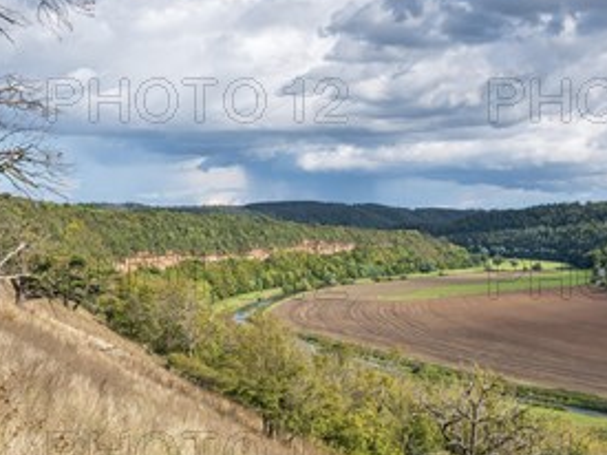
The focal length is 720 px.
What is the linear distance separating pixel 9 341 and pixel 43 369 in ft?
11.7

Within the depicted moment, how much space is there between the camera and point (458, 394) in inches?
2006

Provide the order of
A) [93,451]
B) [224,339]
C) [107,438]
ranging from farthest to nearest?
[224,339]
[107,438]
[93,451]

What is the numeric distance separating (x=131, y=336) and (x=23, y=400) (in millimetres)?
73902

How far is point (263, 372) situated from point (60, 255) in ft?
115

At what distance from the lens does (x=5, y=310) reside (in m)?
31.6

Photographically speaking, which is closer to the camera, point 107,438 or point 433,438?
point 107,438

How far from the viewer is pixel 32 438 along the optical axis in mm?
5229

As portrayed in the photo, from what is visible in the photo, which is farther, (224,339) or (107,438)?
(224,339)

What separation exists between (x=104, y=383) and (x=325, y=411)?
3730 cm

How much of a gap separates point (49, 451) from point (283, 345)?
51.0 m

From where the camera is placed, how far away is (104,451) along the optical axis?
596cm

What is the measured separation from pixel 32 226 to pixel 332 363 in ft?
129

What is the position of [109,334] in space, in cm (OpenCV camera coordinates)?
(-1596, 876, 5843)

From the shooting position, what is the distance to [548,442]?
4751cm

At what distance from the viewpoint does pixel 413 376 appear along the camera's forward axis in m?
79.6

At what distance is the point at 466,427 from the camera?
48531 millimetres

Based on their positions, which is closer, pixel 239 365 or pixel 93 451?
pixel 93 451

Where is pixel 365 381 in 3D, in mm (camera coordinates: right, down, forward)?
(5199, 13262, 63148)

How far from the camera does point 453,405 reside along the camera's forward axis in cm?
4995

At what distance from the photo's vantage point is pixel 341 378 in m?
63.5

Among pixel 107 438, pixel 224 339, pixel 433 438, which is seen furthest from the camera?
pixel 224 339

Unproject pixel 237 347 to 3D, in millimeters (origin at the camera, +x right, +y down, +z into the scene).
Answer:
(-5503, 9803, 58839)
